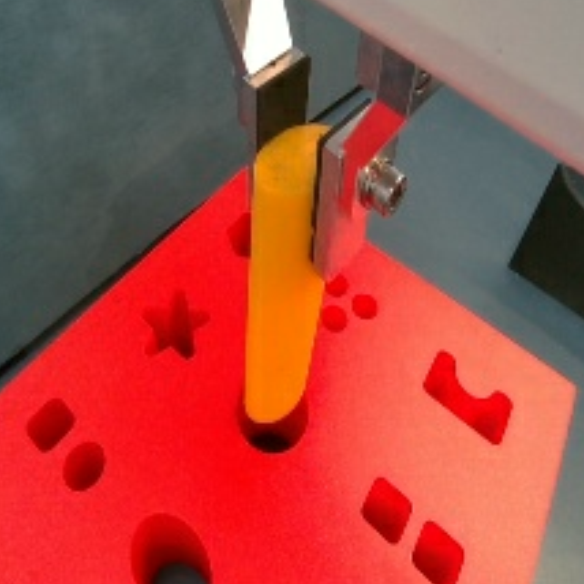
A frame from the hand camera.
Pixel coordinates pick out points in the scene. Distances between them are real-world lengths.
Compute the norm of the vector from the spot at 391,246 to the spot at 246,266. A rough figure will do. about 15 centimetres
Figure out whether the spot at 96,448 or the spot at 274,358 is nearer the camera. the spot at 274,358
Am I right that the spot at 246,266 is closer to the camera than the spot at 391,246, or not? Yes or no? yes
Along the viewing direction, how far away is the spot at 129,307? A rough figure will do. about 23 centimetres
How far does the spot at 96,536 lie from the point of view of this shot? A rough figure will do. about 17 centimetres
